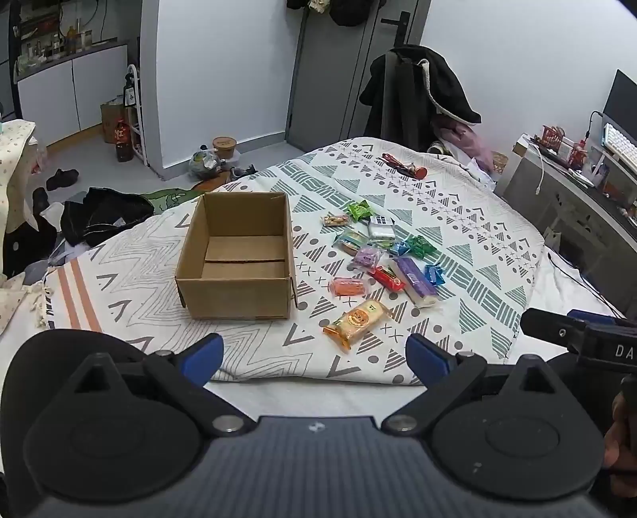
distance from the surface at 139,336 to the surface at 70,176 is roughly 167 centimetres
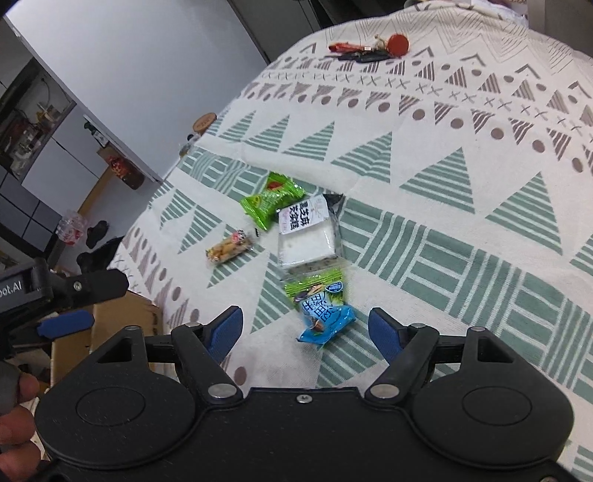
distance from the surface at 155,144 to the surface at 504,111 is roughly 143 centimetres
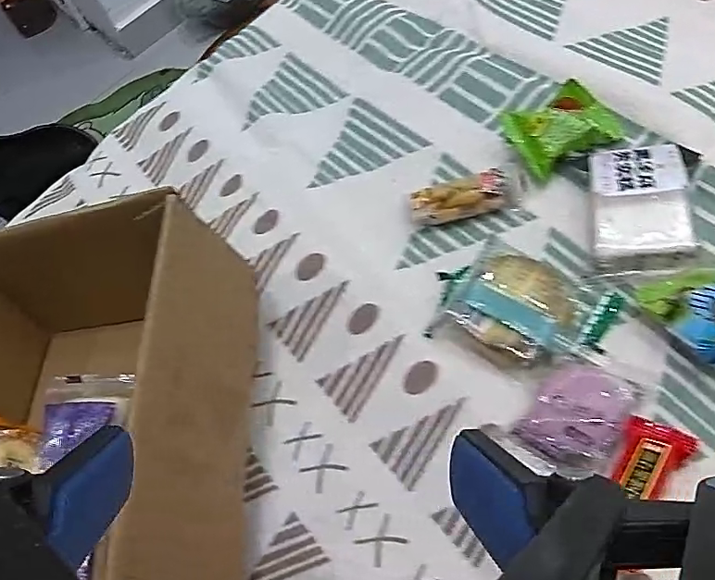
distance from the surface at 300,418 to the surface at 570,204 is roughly 18 centimetres
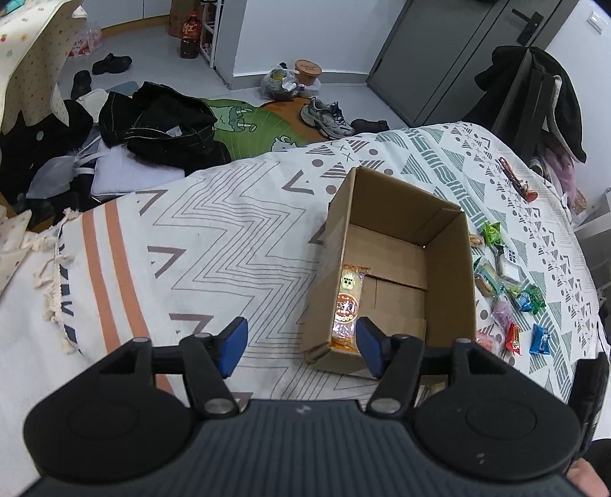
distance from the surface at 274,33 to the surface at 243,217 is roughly 119 centimetres
